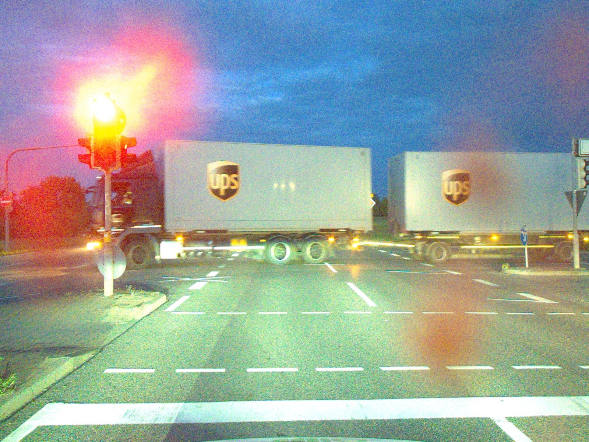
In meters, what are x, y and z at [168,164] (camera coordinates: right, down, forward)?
(-4.42, -1.89, 20.74)

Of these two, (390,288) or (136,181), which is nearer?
(390,288)

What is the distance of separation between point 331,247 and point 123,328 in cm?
1340

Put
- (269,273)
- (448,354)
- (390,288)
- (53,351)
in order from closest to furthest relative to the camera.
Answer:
(53,351) → (448,354) → (390,288) → (269,273)

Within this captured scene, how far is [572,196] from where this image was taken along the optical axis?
18.2 meters

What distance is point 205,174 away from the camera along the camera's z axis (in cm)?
1953

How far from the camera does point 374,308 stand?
1040 centimetres

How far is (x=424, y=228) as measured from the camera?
21.8m

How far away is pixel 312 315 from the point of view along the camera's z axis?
9555 millimetres

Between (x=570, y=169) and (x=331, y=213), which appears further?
(x=570, y=169)

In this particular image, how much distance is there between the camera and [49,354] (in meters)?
6.25

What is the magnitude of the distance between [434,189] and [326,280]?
8.23 meters

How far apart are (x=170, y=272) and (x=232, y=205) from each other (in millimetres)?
3372

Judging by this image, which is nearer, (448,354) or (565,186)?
(448,354)

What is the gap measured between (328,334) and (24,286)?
931cm

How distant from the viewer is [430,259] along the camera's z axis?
931 inches

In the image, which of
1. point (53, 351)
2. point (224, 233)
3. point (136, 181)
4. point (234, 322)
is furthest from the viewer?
point (224, 233)

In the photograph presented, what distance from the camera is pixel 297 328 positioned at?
8.45 m

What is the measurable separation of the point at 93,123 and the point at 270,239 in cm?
1036

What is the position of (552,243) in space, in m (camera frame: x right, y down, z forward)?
(9.80, 0.81, 22.74)

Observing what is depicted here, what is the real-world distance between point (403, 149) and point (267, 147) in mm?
5106

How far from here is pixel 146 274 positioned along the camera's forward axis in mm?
16914

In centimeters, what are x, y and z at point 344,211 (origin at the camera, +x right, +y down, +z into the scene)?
(176, -33, 2118)
